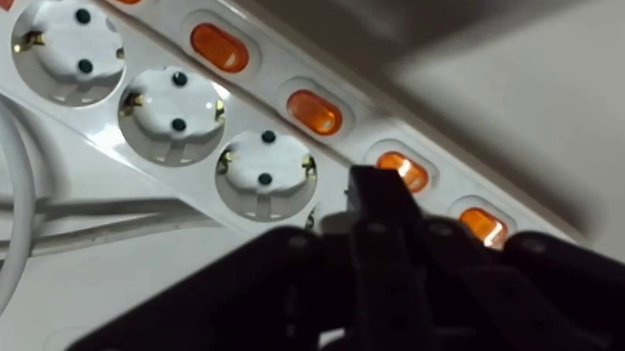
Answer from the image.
Prompt: how far away is the spot at pixel [289, 145] from the camera in this shot
(a) 38.2cm
(b) 22.6cm
Response: (b)

Prompt: how far between the spot at pixel [526, 259] and the spot at pixel [301, 181]
(a) 1.6cm
(b) 3.2cm
(c) 12.4cm
(d) 6.3cm
Response: (c)

Prompt: How far is the spot at pixel [552, 6] from me, looking through this camera?
(a) 38.9cm
(b) 23.2cm
(c) 13.9cm
(d) 65.2cm
Response: (b)

Prompt: So how far away from us is the spot at pixel [582, 184] in this picture?
(a) 27.0cm
(b) 16.3cm
Response: (a)

Prompt: Guess how far the spot at pixel [18, 264] is from the lens.
(a) 50.2cm
(b) 23.3cm
Response: (b)

